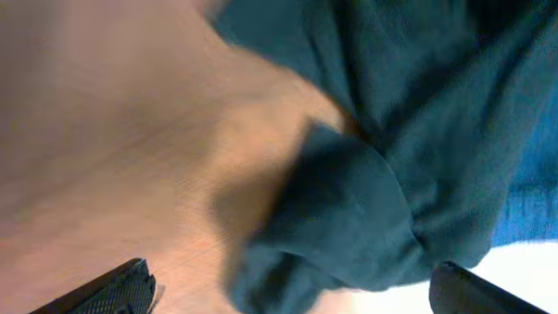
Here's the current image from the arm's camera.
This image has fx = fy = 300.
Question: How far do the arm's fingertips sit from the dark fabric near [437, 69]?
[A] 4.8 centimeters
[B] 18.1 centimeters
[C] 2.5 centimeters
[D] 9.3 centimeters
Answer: [B]

